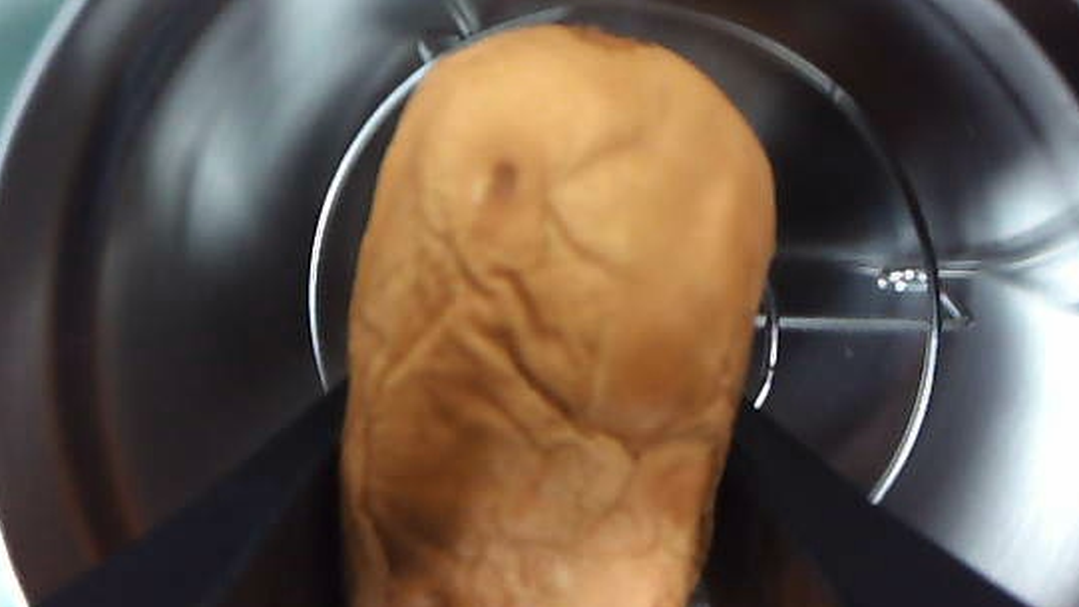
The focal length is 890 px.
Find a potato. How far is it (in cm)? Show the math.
Pixel: (554, 351)
Edge pixels: (349, 340), (747, 364)
Span in the image = √((747 - 349)² + (364 - 340)²) = 399 px
Real span ≈ 4.2 cm
Depth = focal length × real span / span in the image = 890 × 4.2 / 399 = 9.4 cm
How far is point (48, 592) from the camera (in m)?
0.125
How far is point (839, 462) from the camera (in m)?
0.160
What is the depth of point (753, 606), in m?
0.090
